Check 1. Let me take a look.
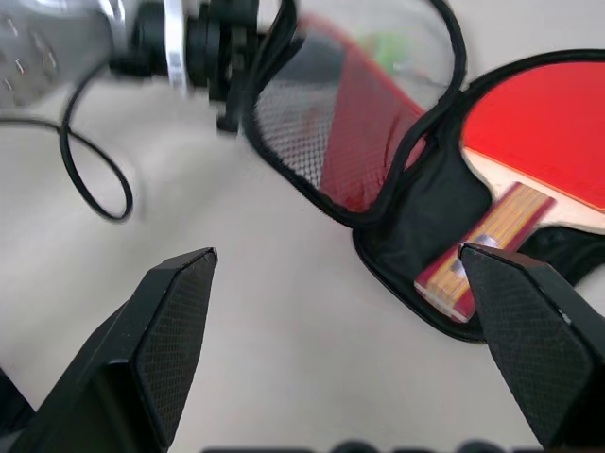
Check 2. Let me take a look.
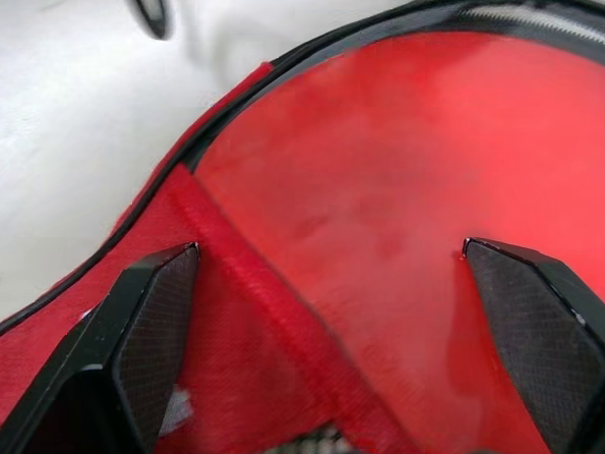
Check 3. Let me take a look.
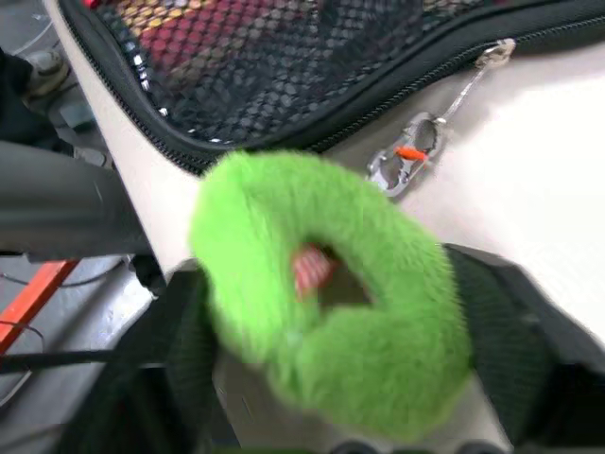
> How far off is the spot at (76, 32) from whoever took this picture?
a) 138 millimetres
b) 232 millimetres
a
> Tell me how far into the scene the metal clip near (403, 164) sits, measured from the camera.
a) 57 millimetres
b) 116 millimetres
b
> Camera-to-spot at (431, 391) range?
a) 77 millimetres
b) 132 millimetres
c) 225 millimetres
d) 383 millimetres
a
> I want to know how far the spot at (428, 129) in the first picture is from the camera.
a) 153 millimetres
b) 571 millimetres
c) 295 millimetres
c
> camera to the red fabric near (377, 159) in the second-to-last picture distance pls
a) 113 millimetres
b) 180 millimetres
a
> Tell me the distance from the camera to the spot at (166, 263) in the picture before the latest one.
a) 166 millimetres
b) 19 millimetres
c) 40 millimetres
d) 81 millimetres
d
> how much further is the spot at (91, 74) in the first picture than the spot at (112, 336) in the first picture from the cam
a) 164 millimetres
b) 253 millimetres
a
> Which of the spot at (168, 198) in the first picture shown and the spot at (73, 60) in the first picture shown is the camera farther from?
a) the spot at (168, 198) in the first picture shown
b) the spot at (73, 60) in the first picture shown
a
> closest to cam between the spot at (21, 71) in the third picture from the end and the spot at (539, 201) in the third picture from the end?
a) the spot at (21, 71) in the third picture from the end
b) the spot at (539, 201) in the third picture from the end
a
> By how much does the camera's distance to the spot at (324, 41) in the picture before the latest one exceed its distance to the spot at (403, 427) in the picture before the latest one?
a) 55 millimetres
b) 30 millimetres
a
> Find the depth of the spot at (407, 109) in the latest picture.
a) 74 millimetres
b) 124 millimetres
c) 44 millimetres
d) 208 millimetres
b
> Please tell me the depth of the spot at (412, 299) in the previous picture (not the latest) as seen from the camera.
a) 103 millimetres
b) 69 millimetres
a
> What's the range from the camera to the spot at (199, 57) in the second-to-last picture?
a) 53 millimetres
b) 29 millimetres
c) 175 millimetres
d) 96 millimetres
c
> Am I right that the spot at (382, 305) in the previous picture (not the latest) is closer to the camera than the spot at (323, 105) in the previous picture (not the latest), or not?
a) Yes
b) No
a
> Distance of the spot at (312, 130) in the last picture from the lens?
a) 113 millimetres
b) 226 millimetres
a
